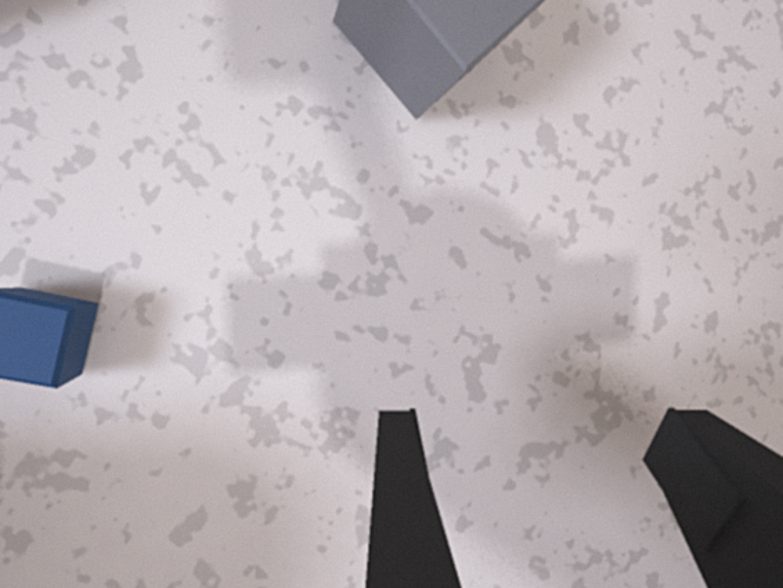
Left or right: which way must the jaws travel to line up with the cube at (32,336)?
Left

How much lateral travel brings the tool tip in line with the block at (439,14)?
Left by 11 mm

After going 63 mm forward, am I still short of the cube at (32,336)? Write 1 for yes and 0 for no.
0

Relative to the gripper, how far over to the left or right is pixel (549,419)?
Right by 30 mm

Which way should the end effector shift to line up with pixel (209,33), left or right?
Left

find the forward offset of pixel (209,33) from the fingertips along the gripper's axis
87 mm

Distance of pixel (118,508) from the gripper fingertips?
104 mm

